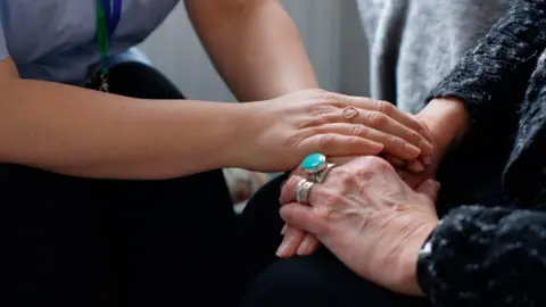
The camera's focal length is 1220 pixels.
(1) depth of the point at (396, 193)
Solution: ~39.1 in
(2) What's nearer the camera in this picture, the point at (516, 252) or the turquoise ring at (316, 167)?
Solution: the point at (516, 252)
(3) depth of the point at (63, 135)
Solution: ~41.2 in
(4) i need the depth for the point at (46, 56)
Solution: ~45.1 in
(5) Kindly provide the distance between the turquoise ring at (316, 167) and the point at (516, 252).
Solution: ~9.0 in
